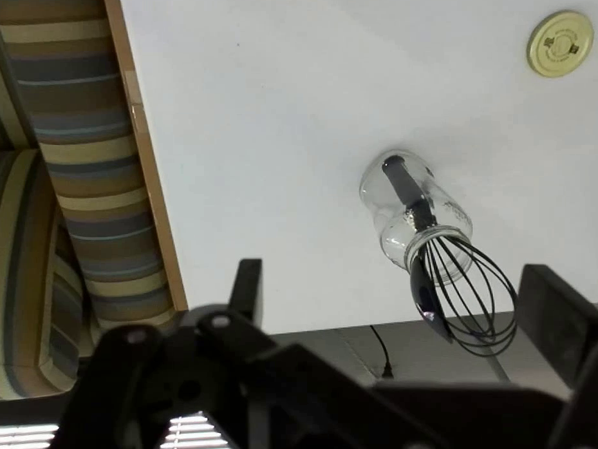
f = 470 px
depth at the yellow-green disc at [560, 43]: 49.8 cm
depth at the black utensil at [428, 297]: 39.8 cm
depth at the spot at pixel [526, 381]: 113.4 cm
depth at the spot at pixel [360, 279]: 65.5 cm
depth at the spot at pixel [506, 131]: 55.6 cm
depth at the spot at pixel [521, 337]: 123.1 cm
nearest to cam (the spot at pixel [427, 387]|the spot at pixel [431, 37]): the spot at pixel [427, 387]
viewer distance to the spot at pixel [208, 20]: 47.0 cm
